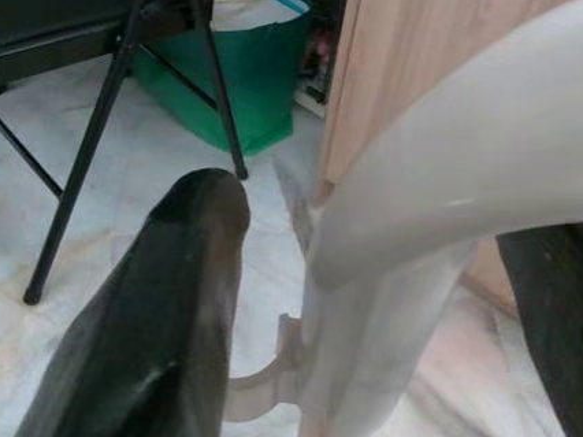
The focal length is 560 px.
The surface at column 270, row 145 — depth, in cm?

111.7 centimetres

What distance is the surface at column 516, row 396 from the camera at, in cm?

83.3 centimetres

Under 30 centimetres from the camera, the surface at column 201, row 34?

no

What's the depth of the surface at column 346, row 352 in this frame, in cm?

10.1 centimetres

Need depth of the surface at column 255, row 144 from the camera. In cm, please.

108.2 centimetres

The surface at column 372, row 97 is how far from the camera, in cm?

79.0 centimetres

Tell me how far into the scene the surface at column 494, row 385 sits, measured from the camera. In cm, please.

84.1 centimetres

